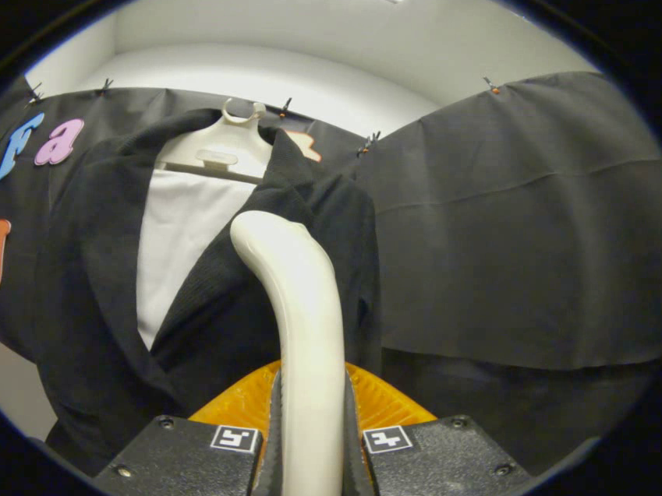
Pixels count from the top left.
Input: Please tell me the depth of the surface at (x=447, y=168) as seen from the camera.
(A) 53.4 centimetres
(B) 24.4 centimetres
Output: (A) 53.4 centimetres
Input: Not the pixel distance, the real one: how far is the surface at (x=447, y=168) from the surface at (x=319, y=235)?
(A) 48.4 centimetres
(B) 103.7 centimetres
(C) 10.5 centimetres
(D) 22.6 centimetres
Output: (A) 48.4 centimetres
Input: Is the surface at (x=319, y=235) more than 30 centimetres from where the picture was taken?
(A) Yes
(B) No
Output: (B) No
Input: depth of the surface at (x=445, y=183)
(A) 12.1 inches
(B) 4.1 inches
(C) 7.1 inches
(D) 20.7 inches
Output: (D) 20.7 inches
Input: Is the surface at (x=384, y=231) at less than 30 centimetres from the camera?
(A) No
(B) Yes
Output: (A) No
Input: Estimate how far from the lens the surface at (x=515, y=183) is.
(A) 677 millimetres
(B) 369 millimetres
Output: (B) 369 millimetres
